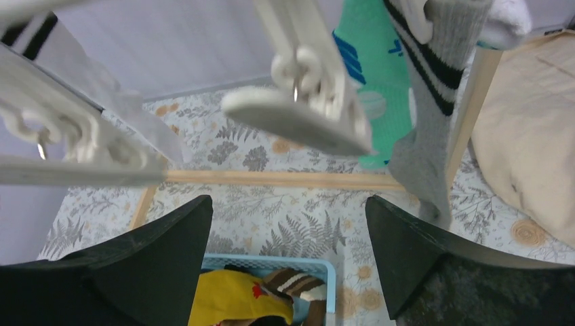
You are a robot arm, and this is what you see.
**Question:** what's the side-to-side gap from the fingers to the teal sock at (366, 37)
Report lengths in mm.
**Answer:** Right: 77mm.

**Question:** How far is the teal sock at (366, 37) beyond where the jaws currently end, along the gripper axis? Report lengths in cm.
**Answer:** 20.4cm.

